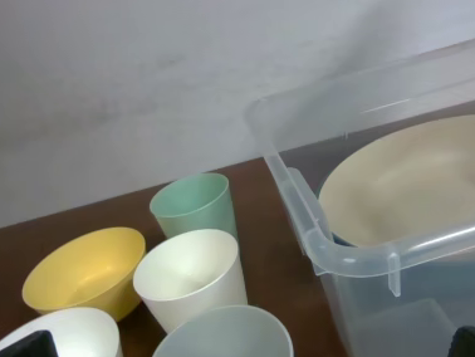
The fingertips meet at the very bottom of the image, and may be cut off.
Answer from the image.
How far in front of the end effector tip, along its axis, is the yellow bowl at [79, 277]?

Roughly 11.1 in.

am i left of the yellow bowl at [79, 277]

No.

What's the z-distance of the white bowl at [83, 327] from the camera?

Roughly 12.9 in.

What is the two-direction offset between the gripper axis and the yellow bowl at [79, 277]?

Left: 7.5 in; down: 7.2 in.

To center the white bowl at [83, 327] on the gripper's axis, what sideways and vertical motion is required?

Left: 5.5 in; down: 6.2 in.

